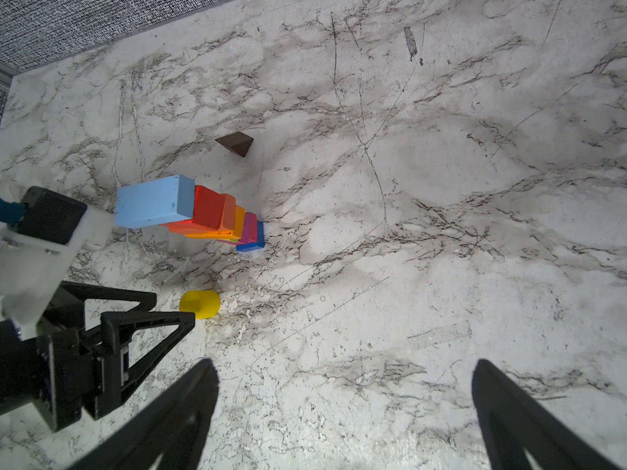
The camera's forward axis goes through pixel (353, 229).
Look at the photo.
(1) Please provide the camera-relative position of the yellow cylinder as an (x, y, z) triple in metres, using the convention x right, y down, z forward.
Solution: (-0.160, 0.080, 0.291)
